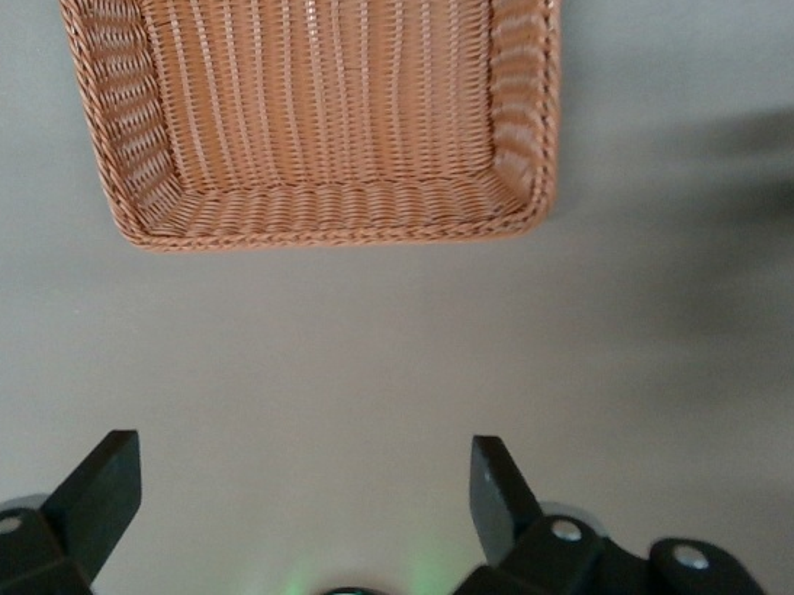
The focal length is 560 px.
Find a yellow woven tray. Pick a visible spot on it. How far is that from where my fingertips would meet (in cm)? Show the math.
Where the fingertips would meet: at (307, 465), depth ≈ 16.4 cm
Yellow woven tray: at (311, 71), depth ≈ 45.5 cm
Forward = object depth - fingertip depth = 45.5 - 16.4 = 29.1 cm
Right of the fingertips ≈ -1.5 cm
Down from the fingertips ≈ -20.9 cm
Straight-line distance = sqrt(forward^2 + right^2 + down^2) = sqrt(29.1^2 + (-1.5)^2 + (-20.9)^2) = 35.9 cm
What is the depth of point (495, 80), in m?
0.44
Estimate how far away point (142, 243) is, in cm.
46.4
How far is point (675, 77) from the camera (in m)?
0.42
